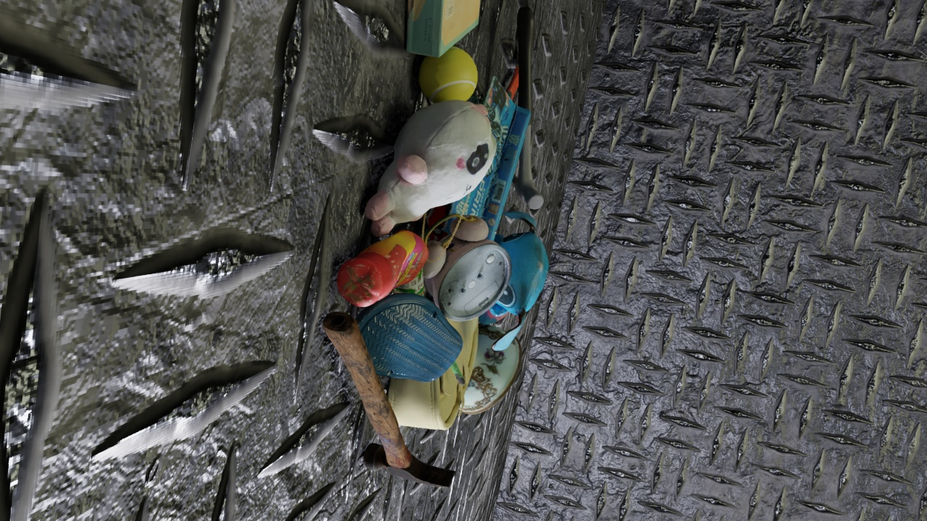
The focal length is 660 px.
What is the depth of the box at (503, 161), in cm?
96.7
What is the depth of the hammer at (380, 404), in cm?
74.6
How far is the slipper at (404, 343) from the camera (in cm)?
79.0
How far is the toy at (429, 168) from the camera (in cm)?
71.0
